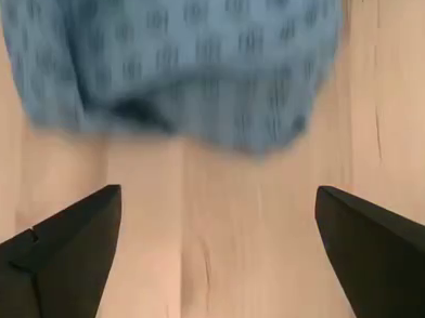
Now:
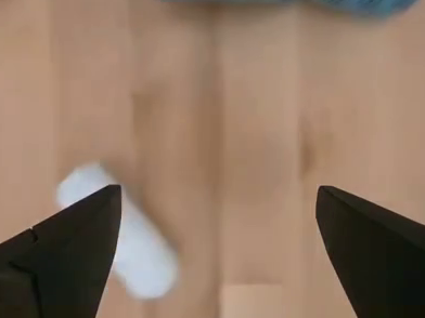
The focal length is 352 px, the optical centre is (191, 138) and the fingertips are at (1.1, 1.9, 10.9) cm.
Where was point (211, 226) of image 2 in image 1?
out of view
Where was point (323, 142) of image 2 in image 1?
[204, 278]
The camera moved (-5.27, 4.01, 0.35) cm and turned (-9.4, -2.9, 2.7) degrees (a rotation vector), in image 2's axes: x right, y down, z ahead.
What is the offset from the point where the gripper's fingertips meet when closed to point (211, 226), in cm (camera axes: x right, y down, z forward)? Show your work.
Match in image 1: out of view, so can't triangulate
Depth ≈ 19.8 cm
Right of the camera = (x - centre x) * depth / focal length = (211 - 191) * 19.8 / 352 = 1.1 cm
Down from the camera = (y - centre y) * depth / focal length = (226 - 138) * 19.8 / 352 = 5.0 cm
Offset = (right, down, depth) - fingertips = (1.1, 5.0, 19.8) - (1.1, 1.9, 10.9) = (0.0, 3.1, 8.9) cm
If I closed now, would that point be between the fingertips? no
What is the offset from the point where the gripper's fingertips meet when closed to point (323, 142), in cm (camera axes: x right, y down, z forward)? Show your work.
Match in image 1: (204, 278)
Lens distortion: small
With the camera's turn undone = (204, 278) rotated by (9.4, 2.9, -2.7) degrees = (226, 214)
Parallax in x = 226 - 323 = -97 px
Pixels from centre = 226 - 191 = 35 px
Depth = (focal length * move right - pixels from centre * move ahead) / parallax = (352 * (-5.27) - 35 * 0.35) / (-97) = (-1855.04 - 12.25) / (-97) = -1867.29 / (-97) = 19.3 cm
Right of the camera = (x - centre x) * depth / focal length = (323 - 191) * 19.3 / 352 = 7.2 cm
Down from the camera = (y - centre y) * depth / focal length = (142 - 138) * 19.3 / 352 = 0.2 cm
Offset = (right, down, depth) - fingertips = (7.2, 0.2, 19.3) - (1.1, 1.9, 10.9) = (6.1, -1.7, 8.4) cm
If I closed now, would that point be between the fingertips? no
